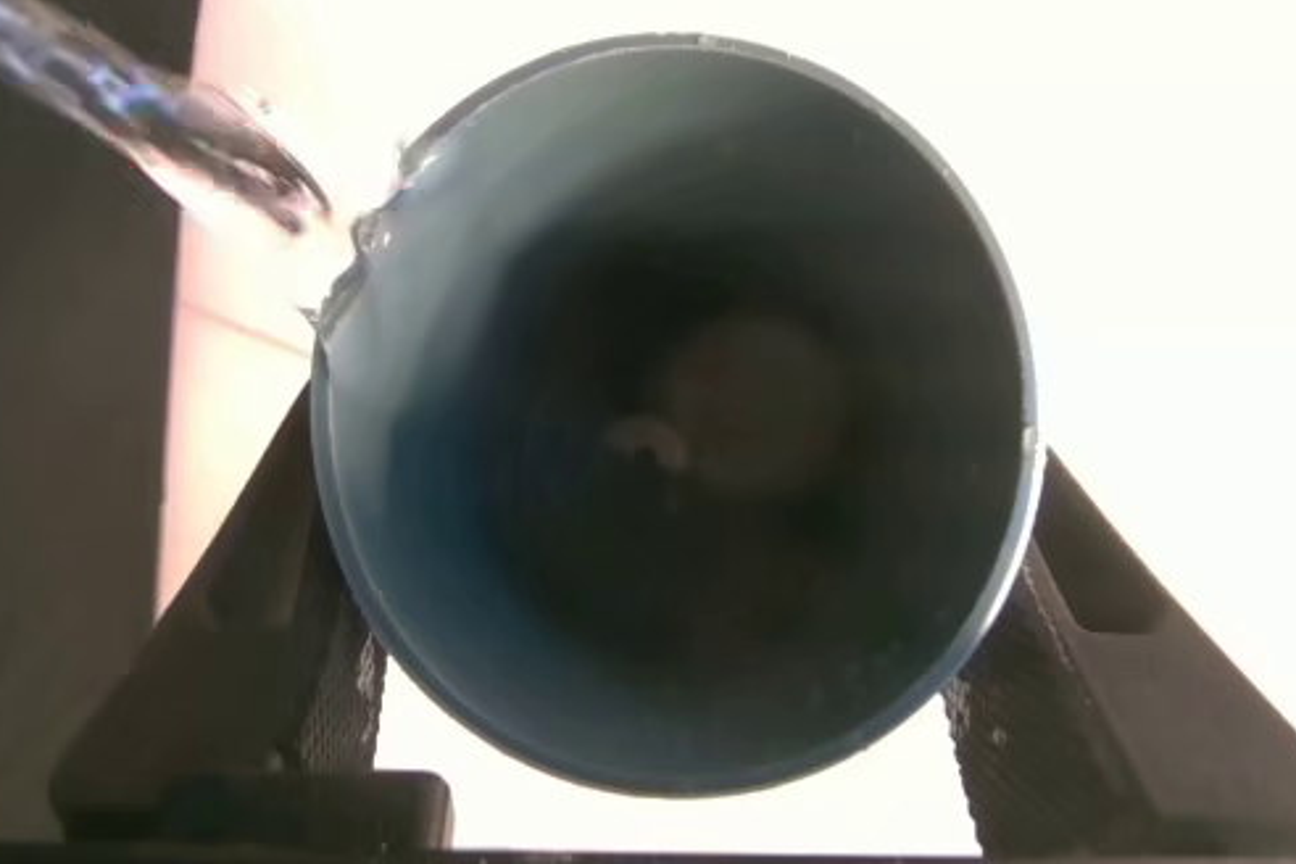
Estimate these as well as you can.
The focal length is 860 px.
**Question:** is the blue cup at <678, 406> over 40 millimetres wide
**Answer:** Yes

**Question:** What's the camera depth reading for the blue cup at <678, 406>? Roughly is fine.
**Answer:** The depth of the blue cup at <678, 406> is 143 millimetres.

